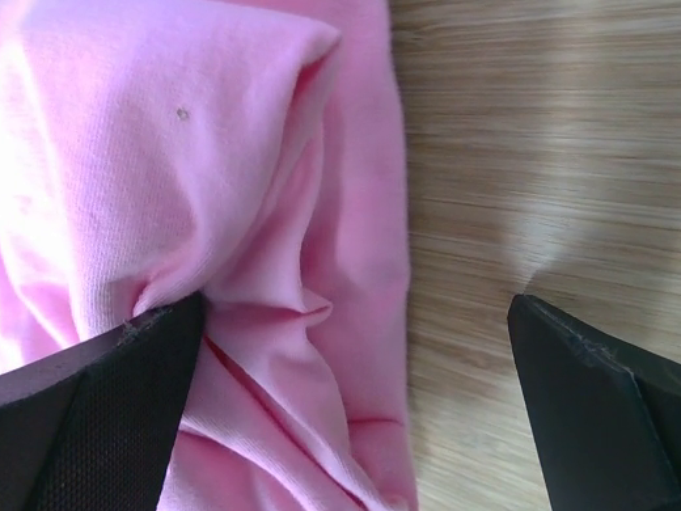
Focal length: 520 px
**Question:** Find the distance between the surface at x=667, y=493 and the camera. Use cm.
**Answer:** 7.3cm.

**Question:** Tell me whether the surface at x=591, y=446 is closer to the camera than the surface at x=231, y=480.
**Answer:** Yes.

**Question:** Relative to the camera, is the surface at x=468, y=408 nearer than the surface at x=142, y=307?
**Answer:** No.

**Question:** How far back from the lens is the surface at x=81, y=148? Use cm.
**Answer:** 10.7cm.

